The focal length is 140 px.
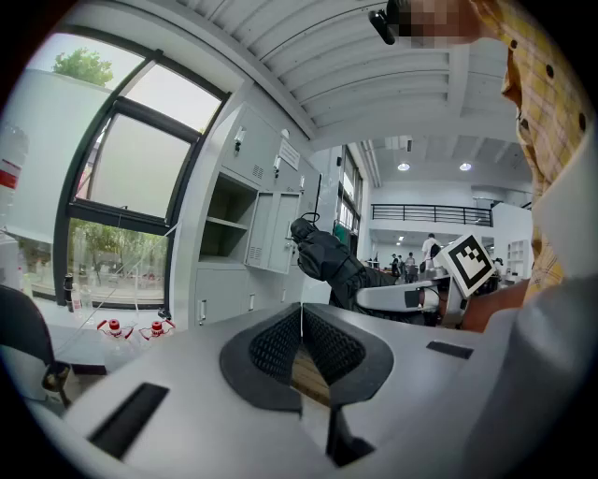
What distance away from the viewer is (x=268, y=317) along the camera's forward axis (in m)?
0.091

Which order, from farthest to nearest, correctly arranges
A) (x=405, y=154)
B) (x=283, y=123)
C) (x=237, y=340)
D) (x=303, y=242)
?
1. (x=405, y=154)
2. (x=283, y=123)
3. (x=303, y=242)
4. (x=237, y=340)

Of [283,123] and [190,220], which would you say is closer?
[190,220]

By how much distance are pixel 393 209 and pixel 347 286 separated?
5.810 meters

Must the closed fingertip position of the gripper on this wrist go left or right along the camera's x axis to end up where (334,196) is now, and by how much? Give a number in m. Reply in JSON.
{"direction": "right", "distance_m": 0.439}

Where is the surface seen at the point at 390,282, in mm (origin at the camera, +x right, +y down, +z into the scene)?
(130, 63, 179)

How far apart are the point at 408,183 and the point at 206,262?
652.7 cm

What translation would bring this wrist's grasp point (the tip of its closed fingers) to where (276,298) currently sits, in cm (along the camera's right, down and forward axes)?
(-18.1, 38.0, 85.1)

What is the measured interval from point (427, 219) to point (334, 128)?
15.767 ft

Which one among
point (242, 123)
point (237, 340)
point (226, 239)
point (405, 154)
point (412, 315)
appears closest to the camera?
point (237, 340)

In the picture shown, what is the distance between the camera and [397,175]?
470.9 cm

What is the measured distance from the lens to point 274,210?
28.96 inches

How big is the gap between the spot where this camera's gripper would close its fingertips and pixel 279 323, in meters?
0.031

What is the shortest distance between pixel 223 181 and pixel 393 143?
5530 millimetres

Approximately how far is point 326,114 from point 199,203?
6.516 feet

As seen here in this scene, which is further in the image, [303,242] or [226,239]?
[226,239]

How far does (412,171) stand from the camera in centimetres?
437.0

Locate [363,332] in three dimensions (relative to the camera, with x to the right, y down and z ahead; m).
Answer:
(0.037, 0.055, 0.070)

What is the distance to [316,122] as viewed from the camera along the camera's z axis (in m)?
1.703

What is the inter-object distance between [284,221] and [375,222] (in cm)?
517.0

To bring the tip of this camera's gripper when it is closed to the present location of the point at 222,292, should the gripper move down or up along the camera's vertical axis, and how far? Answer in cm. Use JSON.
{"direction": "down", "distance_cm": 21.8}

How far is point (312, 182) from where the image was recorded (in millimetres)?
1227

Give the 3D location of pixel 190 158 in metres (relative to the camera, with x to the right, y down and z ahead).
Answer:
(-0.974, -0.710, 0.962)

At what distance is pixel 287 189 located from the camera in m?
0.965

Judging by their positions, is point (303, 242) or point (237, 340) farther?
point (303, 242)

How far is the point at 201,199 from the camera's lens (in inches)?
22.13

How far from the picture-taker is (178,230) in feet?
2.974
